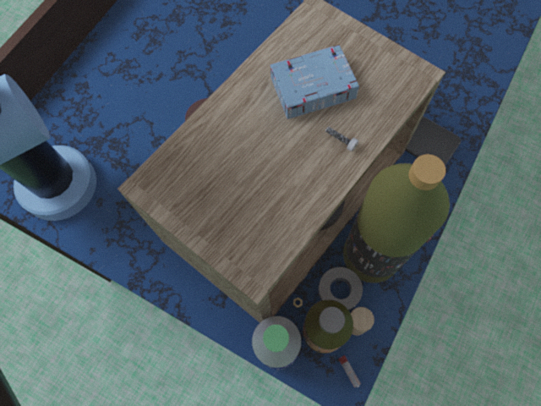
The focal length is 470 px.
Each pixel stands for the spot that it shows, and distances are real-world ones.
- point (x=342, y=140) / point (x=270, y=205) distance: 0.114 m
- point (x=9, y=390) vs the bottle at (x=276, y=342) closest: Point (x=9, y=390)
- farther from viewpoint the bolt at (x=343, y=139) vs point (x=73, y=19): Point (x=73, y=19)
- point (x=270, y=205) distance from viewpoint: 0.526 m
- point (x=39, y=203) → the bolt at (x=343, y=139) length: 0.495 m
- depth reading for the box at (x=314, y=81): 0.552 m
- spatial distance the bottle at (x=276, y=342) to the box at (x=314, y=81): 0.308 m
